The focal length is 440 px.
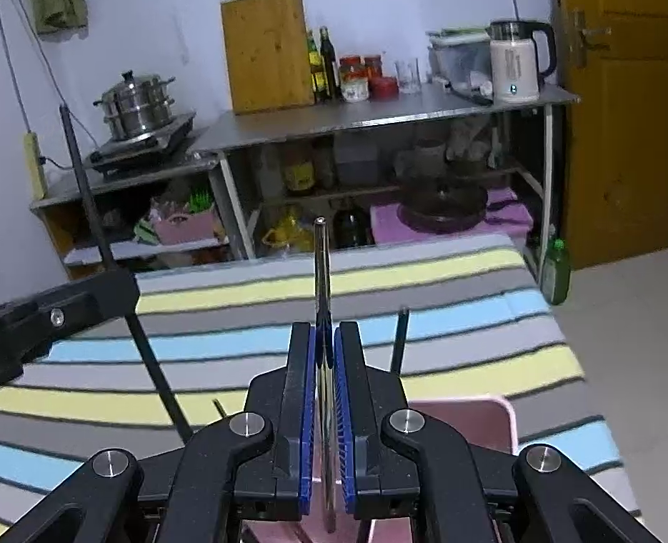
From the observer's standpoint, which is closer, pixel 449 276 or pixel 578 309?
pixel 449 276

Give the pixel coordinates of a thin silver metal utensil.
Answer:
[322, 268]

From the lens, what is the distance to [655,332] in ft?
4.023

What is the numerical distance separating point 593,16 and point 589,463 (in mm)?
1383

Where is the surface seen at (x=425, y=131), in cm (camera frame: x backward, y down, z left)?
(-160.1, -53.2, -35.4)

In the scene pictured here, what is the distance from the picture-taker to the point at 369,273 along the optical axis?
2.013 feet

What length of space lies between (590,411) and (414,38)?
58.91 inches

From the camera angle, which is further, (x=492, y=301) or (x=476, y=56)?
(x=476, y=56)

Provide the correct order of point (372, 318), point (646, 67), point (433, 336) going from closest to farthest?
point (433, 336)
point (372, 318)
point (646, 67)

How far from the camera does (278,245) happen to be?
1.623 m

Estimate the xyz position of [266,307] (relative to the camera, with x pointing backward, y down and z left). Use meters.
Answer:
(-0.583, 0.049, 0.090)

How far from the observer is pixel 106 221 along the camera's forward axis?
4.838ft

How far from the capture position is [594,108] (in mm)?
1238

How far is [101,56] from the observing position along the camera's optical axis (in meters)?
1.474

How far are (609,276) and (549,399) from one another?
145.6 centimetres

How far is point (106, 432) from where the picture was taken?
0.427 metres

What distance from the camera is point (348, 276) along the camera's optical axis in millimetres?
618

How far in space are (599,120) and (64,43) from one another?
213.0 centimetres
